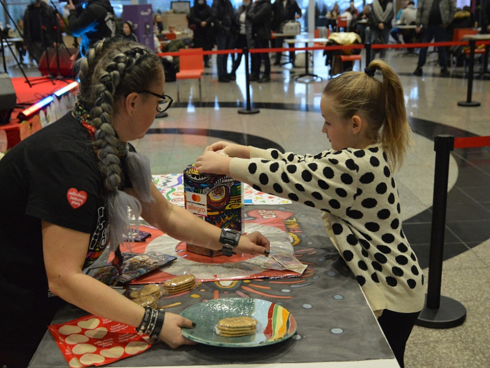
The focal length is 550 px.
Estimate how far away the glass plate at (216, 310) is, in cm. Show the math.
Opposite edges: (182, 329), (297, 329)
True size ~ 26.1 cm
Apparent size = 297 - 182 = 115 px
Distance = focal length * true size / apparent size = 550 * 26.1 / 115 = 124.8 cm
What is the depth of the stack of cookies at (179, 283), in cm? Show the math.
Opposite edges: (163, 289), (196, 279)
True size ~ 9.0 cm
Apparent size = sqrt((196 - 163)**2 + (289 - 279)**2) = 34 px
Distance = focal length * true size / apparent size = 550 * 9.0 / 34 = 145.6 cm
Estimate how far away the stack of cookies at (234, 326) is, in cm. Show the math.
Opposite edges: (216, 328), (256, 325)
True size ~ 8.7 cm
Apparent size = sqrt((256 - 216)**2 + (328 - 325)**2) = 40 px
Distance = focal length * true size / apparent size = 550 * 8.7 / 40 = 119.6 cm
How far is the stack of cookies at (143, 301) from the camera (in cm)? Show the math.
Opposite edges: (132, 300), (158, 300)
True size ~ 6.2 cm
Apparent size = 158 - 132 = 26 px
Distance = focal length * true size / apparent size = 550 * 6.2 / 26 = 131.2 cm
